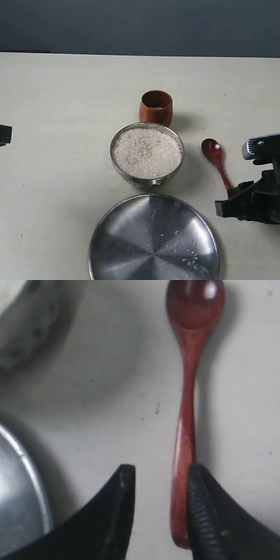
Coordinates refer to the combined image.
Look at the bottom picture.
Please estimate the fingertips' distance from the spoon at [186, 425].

5.4 centimeters

